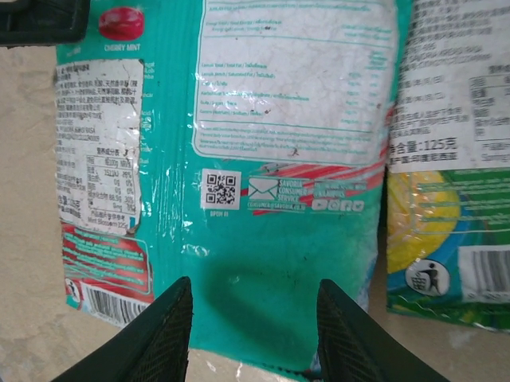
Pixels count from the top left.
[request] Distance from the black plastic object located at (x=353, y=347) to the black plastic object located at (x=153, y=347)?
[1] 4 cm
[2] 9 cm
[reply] 1
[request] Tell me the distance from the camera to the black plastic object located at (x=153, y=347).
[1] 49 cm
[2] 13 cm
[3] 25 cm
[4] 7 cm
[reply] 4
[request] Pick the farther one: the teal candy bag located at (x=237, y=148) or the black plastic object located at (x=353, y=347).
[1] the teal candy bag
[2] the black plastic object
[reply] 1
